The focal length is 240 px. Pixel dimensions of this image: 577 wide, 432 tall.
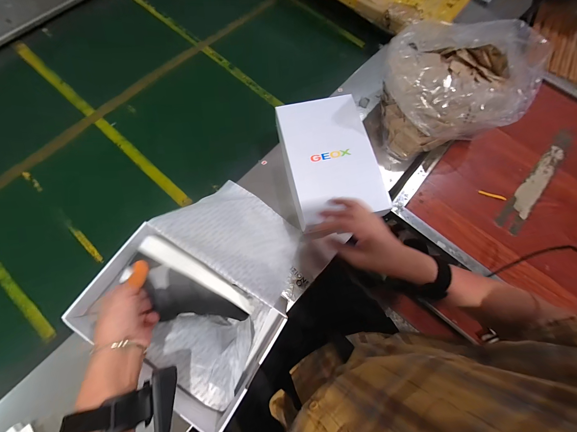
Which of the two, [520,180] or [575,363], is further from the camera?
[520,180]

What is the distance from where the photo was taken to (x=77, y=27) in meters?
0.68

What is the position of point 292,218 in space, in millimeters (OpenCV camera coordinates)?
(8, 5, 521)

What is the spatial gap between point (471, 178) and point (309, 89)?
520 millimetres

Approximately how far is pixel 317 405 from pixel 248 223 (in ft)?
1.03

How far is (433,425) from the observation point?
21.3 cm

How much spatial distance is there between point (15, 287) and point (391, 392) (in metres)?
0.70

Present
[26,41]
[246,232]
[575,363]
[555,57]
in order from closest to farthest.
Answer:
[575,363] < [246,232] < [26,41] < [555,57]

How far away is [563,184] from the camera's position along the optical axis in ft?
1.71

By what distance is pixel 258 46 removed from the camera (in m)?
0.80

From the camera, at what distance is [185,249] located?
392mm

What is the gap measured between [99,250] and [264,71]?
2.323 feet

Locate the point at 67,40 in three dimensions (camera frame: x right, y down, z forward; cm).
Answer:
(-60.9, -48.5, 67.4)

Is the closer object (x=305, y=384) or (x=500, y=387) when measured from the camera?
(x=500, y=387)

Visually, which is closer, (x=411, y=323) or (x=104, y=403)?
(x=104, y=403)

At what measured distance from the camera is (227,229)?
473mm

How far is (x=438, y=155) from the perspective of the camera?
1.794 ft

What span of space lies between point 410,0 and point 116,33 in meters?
0.83

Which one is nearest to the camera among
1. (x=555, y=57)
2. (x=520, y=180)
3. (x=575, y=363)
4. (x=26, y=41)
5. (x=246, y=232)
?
(x=575, y=363)

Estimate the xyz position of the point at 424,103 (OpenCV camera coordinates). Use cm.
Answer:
(26.7, -22.1, 48.0)

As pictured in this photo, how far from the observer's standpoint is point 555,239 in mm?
532

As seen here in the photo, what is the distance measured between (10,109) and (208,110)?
497 millimetres

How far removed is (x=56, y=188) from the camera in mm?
543
